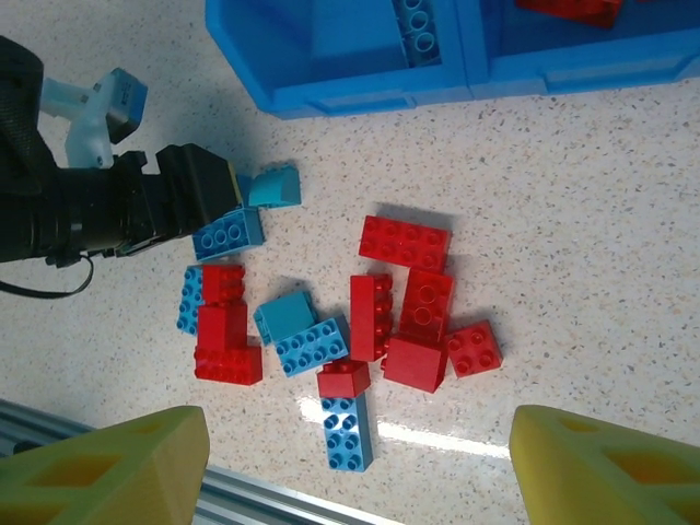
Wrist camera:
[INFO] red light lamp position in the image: Not visible.
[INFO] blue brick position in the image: (x=416, y=27)
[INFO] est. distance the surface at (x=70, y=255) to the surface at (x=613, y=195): 35.0 cm.
